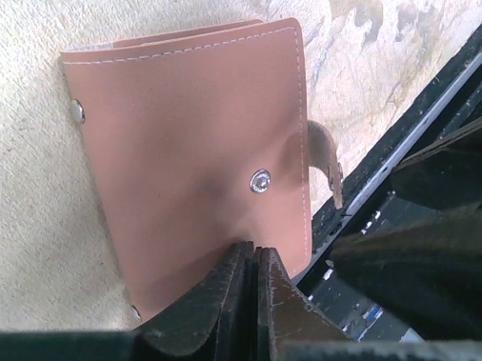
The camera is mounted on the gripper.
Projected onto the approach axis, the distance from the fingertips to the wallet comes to 14 mm.
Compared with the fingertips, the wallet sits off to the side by 14 mm to the left.
